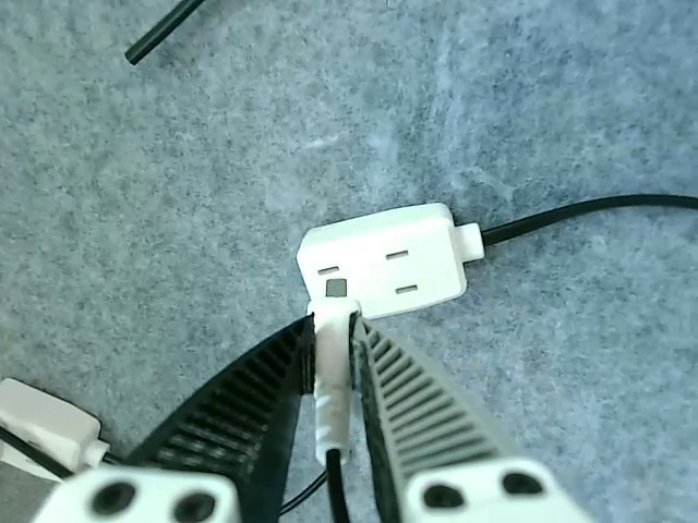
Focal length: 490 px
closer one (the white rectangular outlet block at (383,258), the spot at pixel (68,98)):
the white rectangular outlet block at (383,258)
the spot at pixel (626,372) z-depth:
17.1cm
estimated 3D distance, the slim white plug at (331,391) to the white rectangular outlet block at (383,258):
4.3cm
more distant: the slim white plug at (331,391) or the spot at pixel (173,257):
the spot at pixel (173,257)
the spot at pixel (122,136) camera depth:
17.5cm
